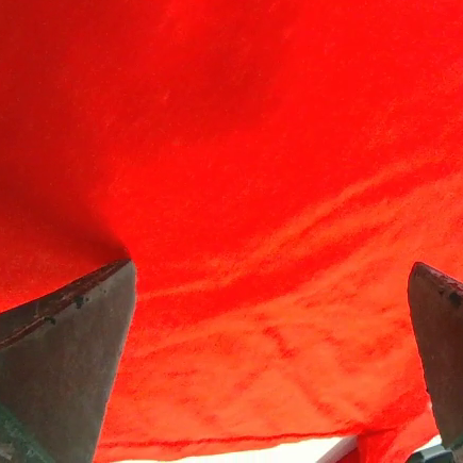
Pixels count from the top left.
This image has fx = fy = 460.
> can u tell if the red cloth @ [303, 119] is left or right of gripper
right
> How deep is the red cloth relative to the fingertips, in the gripper's pointing direction, in millimeters?
37
